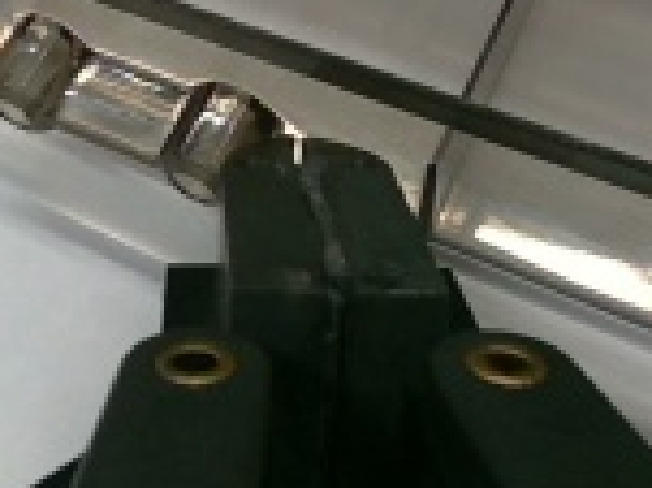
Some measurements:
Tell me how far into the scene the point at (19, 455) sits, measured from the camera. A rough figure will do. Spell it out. ten centimetres
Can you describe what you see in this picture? A dark gripper with brass-coloured rings reaches up towards a clear, shiny plastic object with a see-through bar at the upper left, beside a pale surface.
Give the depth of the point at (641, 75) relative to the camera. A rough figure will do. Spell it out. thirteen centimetres
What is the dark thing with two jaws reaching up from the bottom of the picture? My gripper
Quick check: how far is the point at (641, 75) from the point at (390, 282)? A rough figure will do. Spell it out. seven centimetres
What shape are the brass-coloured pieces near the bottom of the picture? They are round rings with a hole in the middle.
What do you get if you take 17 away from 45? Taking 17 away from 45 leaves 28.
